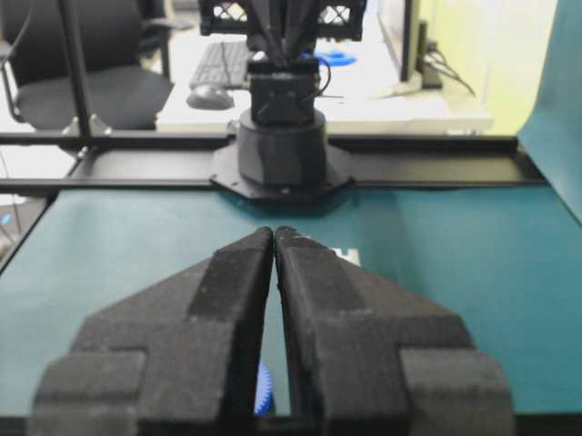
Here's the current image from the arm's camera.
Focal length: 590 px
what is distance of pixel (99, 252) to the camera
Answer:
That's 649 mm.
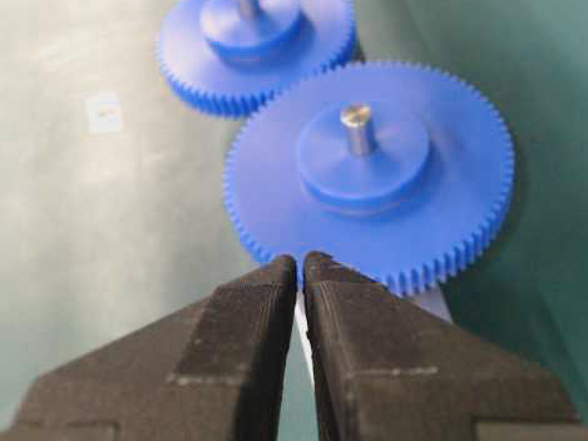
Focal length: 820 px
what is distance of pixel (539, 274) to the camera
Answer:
That's 349 mm.
